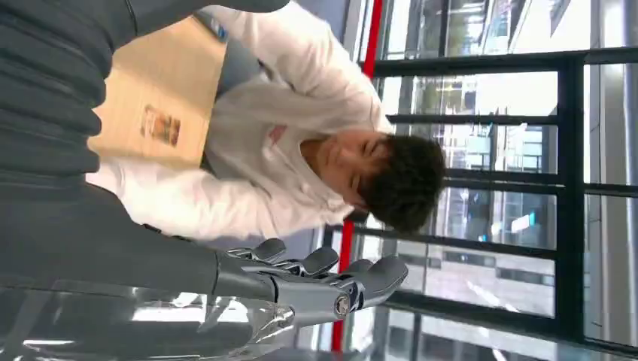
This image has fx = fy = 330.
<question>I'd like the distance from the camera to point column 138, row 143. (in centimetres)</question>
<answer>56.2</answer>
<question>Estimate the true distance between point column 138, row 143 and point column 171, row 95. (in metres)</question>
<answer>0.123</answer>
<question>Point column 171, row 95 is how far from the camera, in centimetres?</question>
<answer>62.8</answer>
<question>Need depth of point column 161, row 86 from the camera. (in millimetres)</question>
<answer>604</answer>
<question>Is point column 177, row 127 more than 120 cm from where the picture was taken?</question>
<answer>No.</answer>
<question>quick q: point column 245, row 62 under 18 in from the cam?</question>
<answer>No.</answer>
